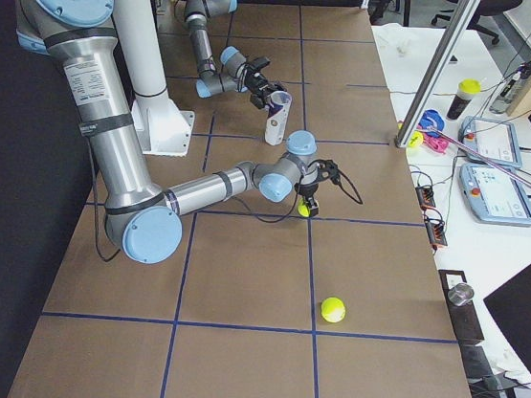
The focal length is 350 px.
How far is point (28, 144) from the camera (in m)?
1.04
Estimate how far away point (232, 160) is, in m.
1.40
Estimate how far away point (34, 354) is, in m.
0.97
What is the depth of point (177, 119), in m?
1.41
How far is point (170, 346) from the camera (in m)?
0.98
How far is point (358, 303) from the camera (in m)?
1.06
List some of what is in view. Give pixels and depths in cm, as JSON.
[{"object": "spare tennis ball on desk", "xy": [417, 139], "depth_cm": 155.0}, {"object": "black monitor", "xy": [519, 308], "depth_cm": 89.4}, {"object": "small metal cup", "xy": [459, 294], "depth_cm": 108.3}, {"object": "aluminium frame post", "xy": [463, 16], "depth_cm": 101.6}, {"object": "long grabber stick", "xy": [501, 167], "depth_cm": 148.6}, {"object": "dark bottle yellow lid", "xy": [467, 88], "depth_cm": 156.2}]
